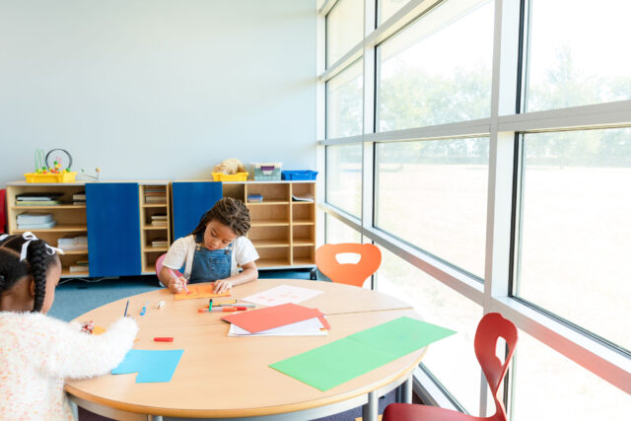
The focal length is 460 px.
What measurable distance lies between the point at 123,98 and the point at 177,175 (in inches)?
40.3

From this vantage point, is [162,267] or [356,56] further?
[356,56]

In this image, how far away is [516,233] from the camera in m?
1.89

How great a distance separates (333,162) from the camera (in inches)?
208

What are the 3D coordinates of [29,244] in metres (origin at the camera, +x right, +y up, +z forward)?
(-0.85, -0.10, 1.38)

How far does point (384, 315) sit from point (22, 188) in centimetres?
451

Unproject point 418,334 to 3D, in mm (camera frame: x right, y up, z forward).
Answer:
(371, -447, 1674)

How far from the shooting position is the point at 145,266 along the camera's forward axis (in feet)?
16.4

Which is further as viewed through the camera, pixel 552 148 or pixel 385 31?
pixel 385 31

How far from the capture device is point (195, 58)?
5238 millimetres

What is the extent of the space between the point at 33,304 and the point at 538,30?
197cm

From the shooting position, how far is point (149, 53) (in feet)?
16.9

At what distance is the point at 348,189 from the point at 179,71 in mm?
2369

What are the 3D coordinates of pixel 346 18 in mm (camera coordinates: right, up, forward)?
(306, 1894, 4578)

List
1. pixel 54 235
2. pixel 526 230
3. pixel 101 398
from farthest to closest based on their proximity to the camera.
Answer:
1. pixel 54 235
2. pixel 526 230
3. pixel 101 398

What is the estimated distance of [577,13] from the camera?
5.06 feet

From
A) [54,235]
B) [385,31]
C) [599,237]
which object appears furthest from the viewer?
[54,235]

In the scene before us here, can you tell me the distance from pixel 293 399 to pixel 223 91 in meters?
4.61

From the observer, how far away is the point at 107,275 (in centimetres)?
482

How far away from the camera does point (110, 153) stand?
5156 mm

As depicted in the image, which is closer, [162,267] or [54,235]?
[162,267]

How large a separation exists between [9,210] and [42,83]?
1.41m

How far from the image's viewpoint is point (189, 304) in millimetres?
2039
